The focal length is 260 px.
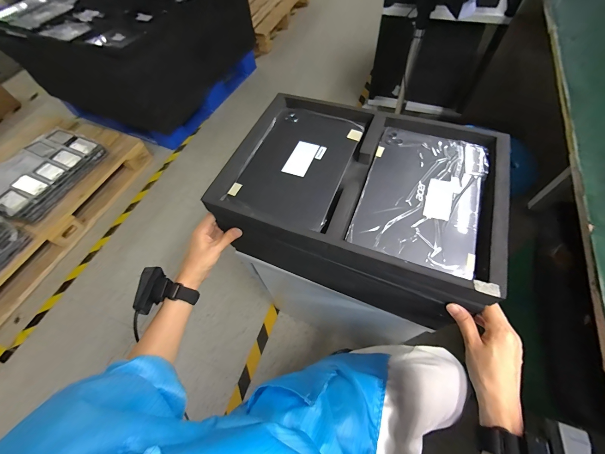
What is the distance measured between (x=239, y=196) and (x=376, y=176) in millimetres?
228

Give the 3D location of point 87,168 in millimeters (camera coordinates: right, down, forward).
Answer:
(-1053, -289, 1279)

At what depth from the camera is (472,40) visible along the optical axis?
43.08 inches

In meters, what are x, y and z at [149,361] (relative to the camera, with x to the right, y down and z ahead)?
(-0.202, 0.177, 0.343)

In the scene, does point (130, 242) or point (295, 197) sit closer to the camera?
point (295, 197)

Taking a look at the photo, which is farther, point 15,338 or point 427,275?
point 15,338

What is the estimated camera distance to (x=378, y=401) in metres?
0.441

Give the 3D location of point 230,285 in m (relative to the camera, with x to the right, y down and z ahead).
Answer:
(-0.308, 0.249, 1.112)

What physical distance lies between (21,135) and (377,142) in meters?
2.298

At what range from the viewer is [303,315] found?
104.5cm

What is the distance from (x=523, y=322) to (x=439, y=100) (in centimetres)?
113.0

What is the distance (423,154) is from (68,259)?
1.594 m

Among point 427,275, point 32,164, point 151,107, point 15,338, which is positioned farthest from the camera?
point 151,107

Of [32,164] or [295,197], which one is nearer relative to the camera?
[295,197]

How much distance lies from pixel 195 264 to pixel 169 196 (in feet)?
3.906

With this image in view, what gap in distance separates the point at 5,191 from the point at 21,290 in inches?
17.73

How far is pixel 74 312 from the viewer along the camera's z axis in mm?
1188

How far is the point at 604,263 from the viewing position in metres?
0.359

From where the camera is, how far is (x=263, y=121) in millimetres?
497

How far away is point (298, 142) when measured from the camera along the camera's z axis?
0.481 metres

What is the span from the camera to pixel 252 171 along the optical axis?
45.8cm

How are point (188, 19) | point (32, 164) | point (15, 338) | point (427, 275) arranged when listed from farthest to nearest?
point (188, 19) > point (32, 164) > point (15, 338) > point (427, 275)

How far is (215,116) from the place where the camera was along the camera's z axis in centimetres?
174.2
